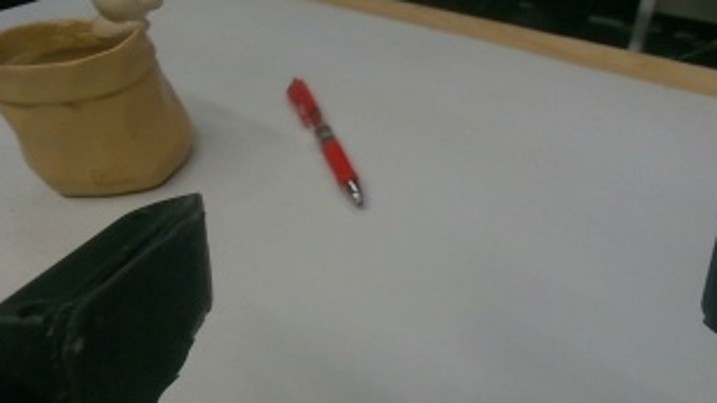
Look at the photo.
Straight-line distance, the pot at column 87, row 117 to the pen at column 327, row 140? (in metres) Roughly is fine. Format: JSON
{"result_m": 0.12}
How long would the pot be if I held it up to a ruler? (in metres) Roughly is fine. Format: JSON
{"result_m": 0.10}
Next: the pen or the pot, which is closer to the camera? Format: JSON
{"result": "pot"}
